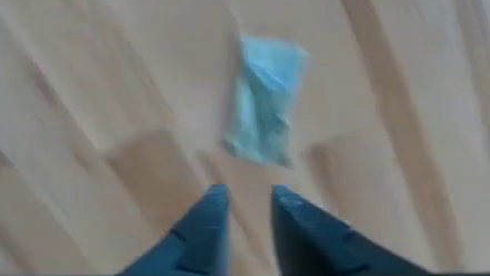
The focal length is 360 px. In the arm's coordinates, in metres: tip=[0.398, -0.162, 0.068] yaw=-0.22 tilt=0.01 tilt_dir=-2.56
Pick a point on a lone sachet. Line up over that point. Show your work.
Lone sachet: at (265, 100)
Going straight down, the gripper lands at: (239, 120)
Gap right in the image ≈ 0.012 m
Gap up in the image ≈ 0.010 m
Image right, in the arm's axes = (cos(yaw), sin(yaw)) = (cos(-0.22), sin(-0.22)) = (0.976, -0.218)
Image up, in the arm's axes = (-sin(yaw), cos(yaw)) = (0.218, 0.976)
Move = gap right × image right + gap up × image up = 0.012 × (0.976, -0.218) + 0.010 × (0.218, 0.976) = (0.014, 0.007) m
Goal = tip + move = (0.398, -0.162) + (0.014, 0.007) = (0.412, -0.155) m
Length of the move = √(0.014² + 0.007²) = 0.016 m
Lined up before the move (within 0.02 m)? 0.016 < 0.02, so yes
